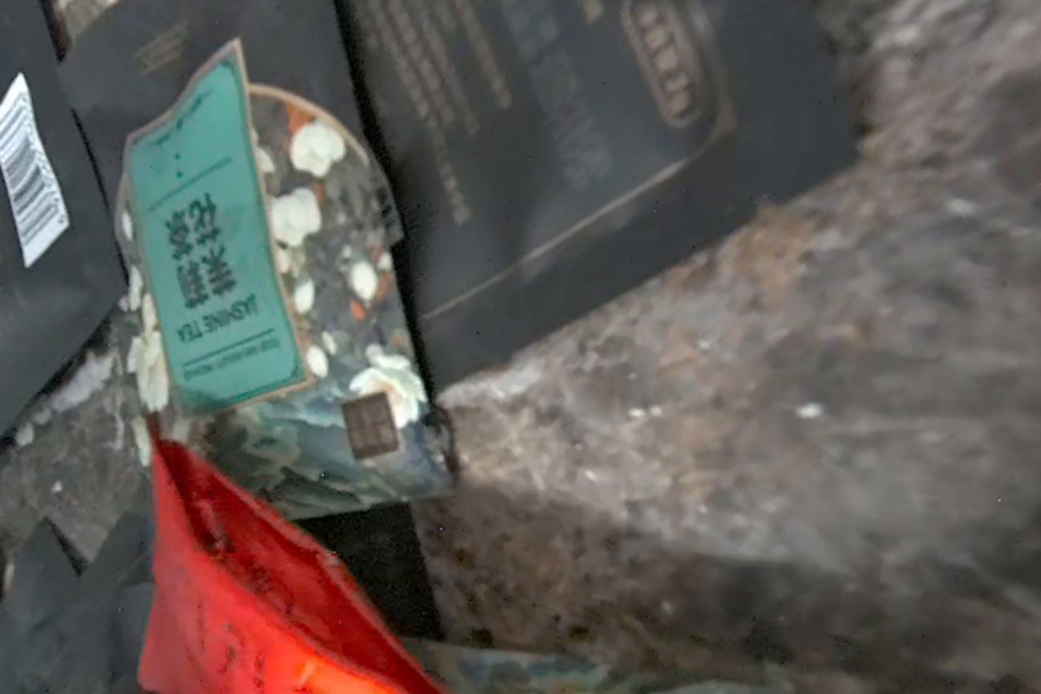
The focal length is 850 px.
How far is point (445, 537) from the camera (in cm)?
12.1
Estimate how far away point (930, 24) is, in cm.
8.1
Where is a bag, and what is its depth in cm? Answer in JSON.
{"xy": [592, 64], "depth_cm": 9.5}
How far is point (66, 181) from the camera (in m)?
0.170
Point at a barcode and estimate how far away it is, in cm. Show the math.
Location: (39, 216)
Edges: (6, 91), (48, 249)
Span in pixels = sqrt((48 - 6)^2 + (249 - 91)^2) = 163 px
Actual span ≈ 3.5 cm
Distance = focal length * actual span / span in pixels = 850 * 3.5 / 163 = 18.3 cm
